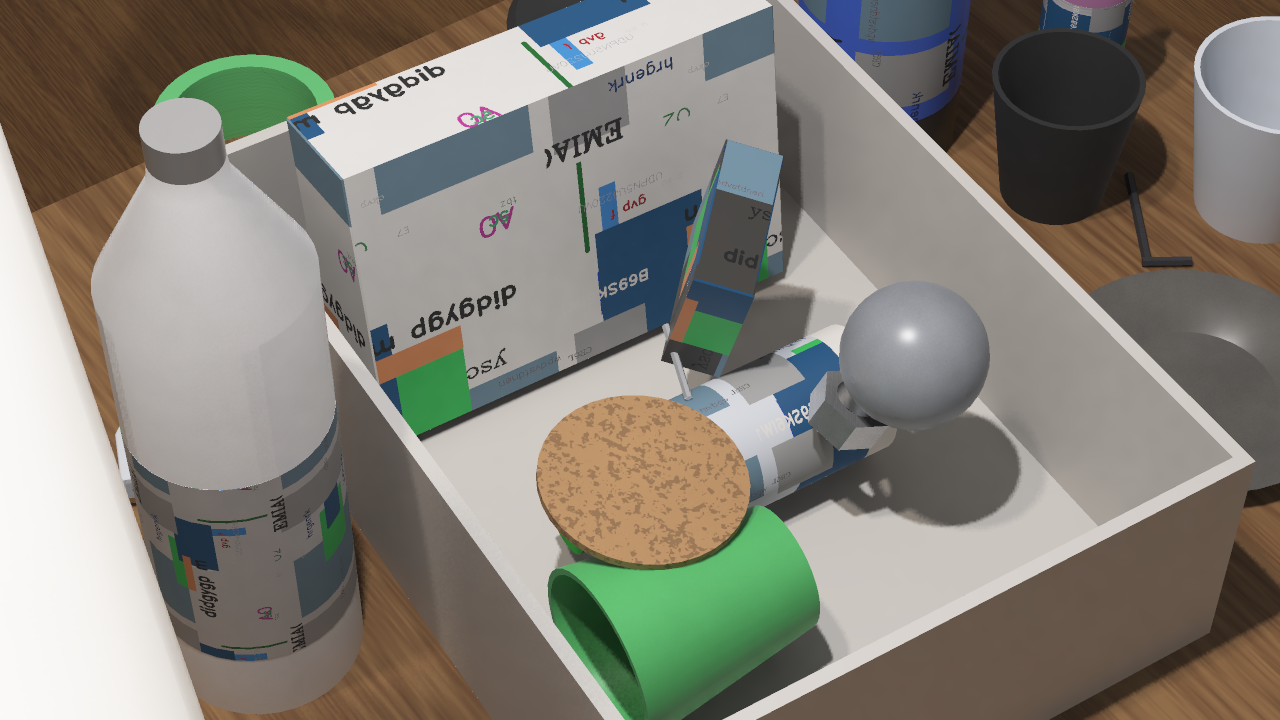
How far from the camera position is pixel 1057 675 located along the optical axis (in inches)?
45.38

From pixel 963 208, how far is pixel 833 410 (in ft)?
0.403

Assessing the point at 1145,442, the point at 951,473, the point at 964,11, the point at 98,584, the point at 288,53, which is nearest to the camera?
the point at 98,584

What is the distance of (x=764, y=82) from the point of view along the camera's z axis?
4.158 ft

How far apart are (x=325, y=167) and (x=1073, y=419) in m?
0.359

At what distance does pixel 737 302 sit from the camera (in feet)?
3.891

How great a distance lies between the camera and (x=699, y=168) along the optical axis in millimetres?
1276

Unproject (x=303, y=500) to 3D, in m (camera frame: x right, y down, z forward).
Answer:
(-0.137, 0.057, 1.089)

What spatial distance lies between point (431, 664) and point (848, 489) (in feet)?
0.708

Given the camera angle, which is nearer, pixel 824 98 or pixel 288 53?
pixel 824 98

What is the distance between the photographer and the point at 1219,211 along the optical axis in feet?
4.494

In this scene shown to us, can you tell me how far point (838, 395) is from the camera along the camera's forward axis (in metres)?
1.214

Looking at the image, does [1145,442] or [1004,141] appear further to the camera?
[1004,141]

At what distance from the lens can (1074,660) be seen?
115.2 centimetres

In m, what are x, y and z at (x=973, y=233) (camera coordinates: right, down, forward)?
(0.155, -0.059, 1.241)

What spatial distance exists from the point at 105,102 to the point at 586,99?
4.273 feet

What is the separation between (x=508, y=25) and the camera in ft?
4.819

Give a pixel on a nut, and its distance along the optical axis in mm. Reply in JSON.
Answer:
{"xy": [839, 418], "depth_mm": 1191}
